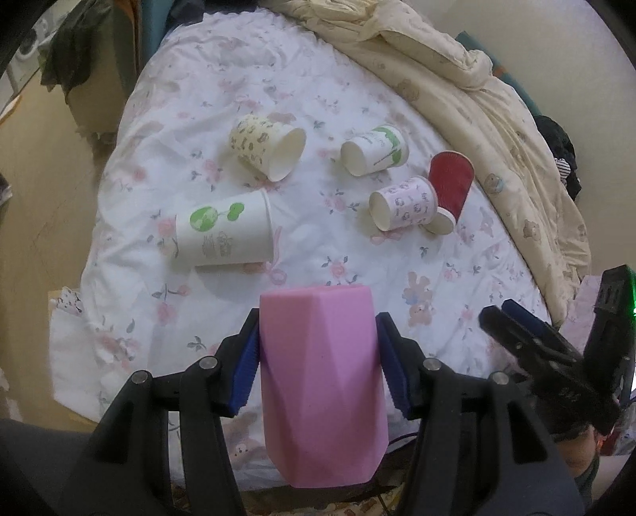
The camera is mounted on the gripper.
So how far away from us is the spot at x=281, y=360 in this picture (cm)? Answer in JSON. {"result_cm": 8.8}
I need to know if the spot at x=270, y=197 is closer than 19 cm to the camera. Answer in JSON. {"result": false}
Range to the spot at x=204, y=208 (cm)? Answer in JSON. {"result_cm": 18.7}
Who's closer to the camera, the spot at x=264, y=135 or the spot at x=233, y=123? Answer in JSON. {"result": "spot at x=264, y=135"}
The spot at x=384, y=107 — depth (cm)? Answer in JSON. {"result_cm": 43.3}
